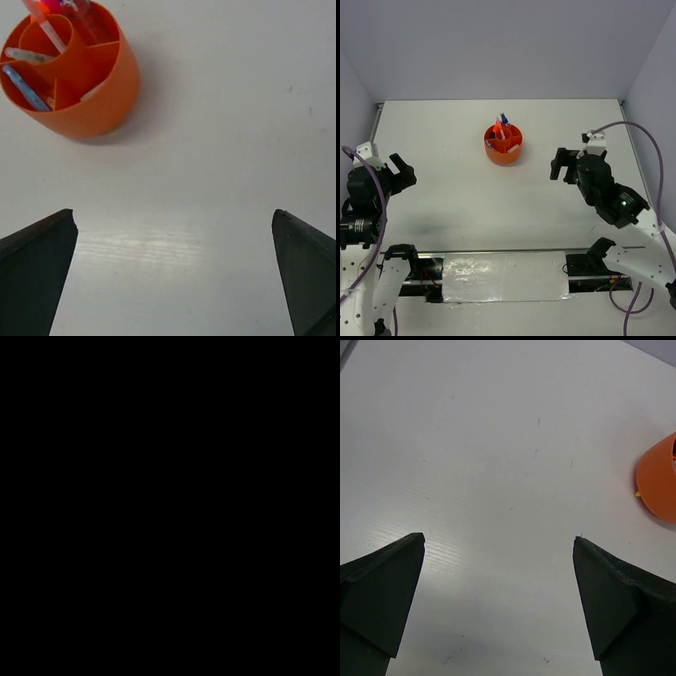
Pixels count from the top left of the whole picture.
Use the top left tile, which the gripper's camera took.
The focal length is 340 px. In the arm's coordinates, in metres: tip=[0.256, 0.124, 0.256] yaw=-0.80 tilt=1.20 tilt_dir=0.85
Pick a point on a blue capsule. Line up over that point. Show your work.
Blue capsule: at (25, 87)
Going straight down, the gripper lands at: (229, 260)
Gap right in the picture ≈ -0.217 m
Gap up in the picture ≈ 0.188 m
Picture right, in the arm's axes = (cos(yaw), sin(yaw)) = (cos(-0.80), sin(-0.80)) = (0.697, -0.717)
Picture up, in the arm's axes = (-sin(yaw), cos(yaw)) = (0.717, 0.697)
Move = gap right × picture right + gap up × picture up = -0.217 × (0.697, -0.717) + 0.188 × (0.717, 0.697) = (-0.016, 0.287) m
New position = tip + move = (0.256, 0.124) + (-0.016, 0.287) = (0.240, 0.411) m
Distance to move = √((-0.016)² + 0.287²) = 0.287 m
Already lined up (within 0.02 m)? 0.287 ≥ 0.02, so no
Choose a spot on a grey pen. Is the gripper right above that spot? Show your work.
Grey pen: at (24, 54)
Going straight down, the gripper lands at: (229, 260)
Gap right in the picture ≈ -0.182 m
Gap up in the picture ≈ 0.190 m
Picture right, in the arm's axes = (cos(yaw), sin(yaw)) = (cos(-0.80), sin(-0.80)) = (0.697, -0.717)
Picture up, in the arm's axes = (-sin(yaw), cos(yaw)) = (0.717, 0.697)
Move = gap right × picture right + gap up × picture up = -0.182 × (0.697, -0.717) + 0.190 × (0.717, 0.697) = (0.009, 0.263) m
New position = tip + move = (0.256, 0.124) + (0.009, 0.263) = (0.265, 0.387) m
Distance to move = √(0.009² + 0.263²) = 0.263 m
Lined up (within 0.02 m)? 0.263 ≥ 0.02, so no
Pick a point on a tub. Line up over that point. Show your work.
Tub: at (101, 98)
Going straight down, the gripper lands at: (229, 260)
Gap right in the picture ≈ -0.117 m
Gap up in the picture ≈ 0.160 m
Picture right, in the arm's axes = (cos(yaw), sin(yaw)) = (cos(-0.80), sin(-0.80)) = (0.697, -0.717)
Picture up, in the arm's axes = (-sin(yaw), cos(yaw)) = (0.717, 0.697)
Move = gap right × picture right + gap up × picture up = -0.117 × (0.697, -0.717) + 0.160 × (0.717, 0.697) = (0.033, 0.195) m
New position = tip + move = (0.256, 0.124) + (0.033, 0.195) = (0.289, 0.319) m
Distance to move = √(0.033² + 0.195²) = 0.198 m
Already lined up (within 0.02 m)? 0.198 ≥ 0.02, so no
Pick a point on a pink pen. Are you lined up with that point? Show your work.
Pink pen: at (32, 3)
Going straight down, the gripper lands at: (229, 260)
Gap right in the picture ≈ -0.173 m
Gap up in the picture ≈ 0.242 m
Picture right, in the arm's axes = (cos(yaw), sin(yaw)) = (cos(-0.80), sin(-0.80)) = (0.697, -0.717)
Picture up, in the arm's axes = (-sin(yaw), cos(yaw)) = (0.717, 0.697)
Move = gap right × picture right + gap up × picture up = -0.173 × (0.697, -0.717) + 0.242 × (0.717, 0.697) = (0.053, 0.293) m
New position = tip + move = (0.256, 0.124) + (0.053, 0.293) = (0.309, 0.417) m
Distance to move = √(0.053² + 0.293²) = 0.298 m
Lined up (within 0.02 m)? 0.298 ≥ 0.02, so no
